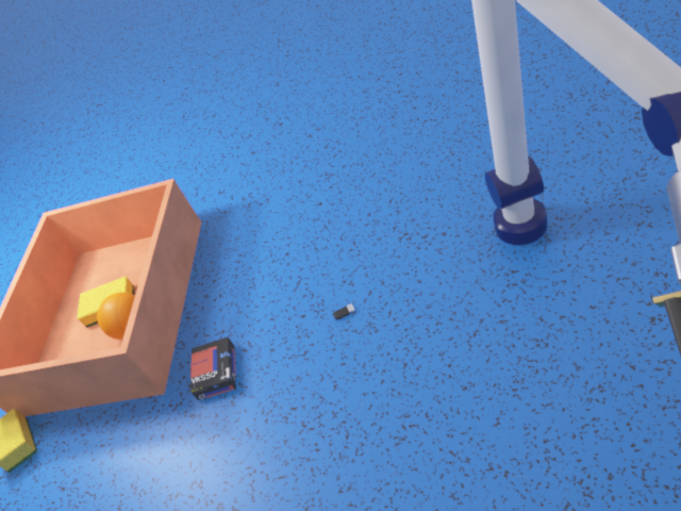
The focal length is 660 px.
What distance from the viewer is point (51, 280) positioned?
1.270 metres

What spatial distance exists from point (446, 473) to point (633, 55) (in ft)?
1.691

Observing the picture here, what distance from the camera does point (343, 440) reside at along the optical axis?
0.899 meters

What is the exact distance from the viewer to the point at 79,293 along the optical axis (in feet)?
4.222

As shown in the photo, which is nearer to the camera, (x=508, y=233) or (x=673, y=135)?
(x=673, y=135)

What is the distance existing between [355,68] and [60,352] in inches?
35.11

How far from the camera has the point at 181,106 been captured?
1.673 m

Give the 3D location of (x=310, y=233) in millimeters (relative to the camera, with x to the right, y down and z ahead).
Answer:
(-55, -40, 1198)

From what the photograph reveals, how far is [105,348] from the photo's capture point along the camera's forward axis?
3.797 feet

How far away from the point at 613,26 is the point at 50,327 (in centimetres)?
107.4

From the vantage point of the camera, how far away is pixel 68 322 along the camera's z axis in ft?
4.062

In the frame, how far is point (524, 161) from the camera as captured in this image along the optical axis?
3.040 ft

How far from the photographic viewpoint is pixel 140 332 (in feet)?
3.340

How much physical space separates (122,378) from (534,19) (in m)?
1.106

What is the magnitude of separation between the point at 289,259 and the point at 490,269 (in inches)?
13.83

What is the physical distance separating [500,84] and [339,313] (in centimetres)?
42.3

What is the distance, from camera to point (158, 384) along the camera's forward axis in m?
1.036

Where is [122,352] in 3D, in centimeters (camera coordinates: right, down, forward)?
(-32.5, 14.6, 96.8)

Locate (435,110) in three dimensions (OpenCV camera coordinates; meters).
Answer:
(0.189, -0.289, 1.328)
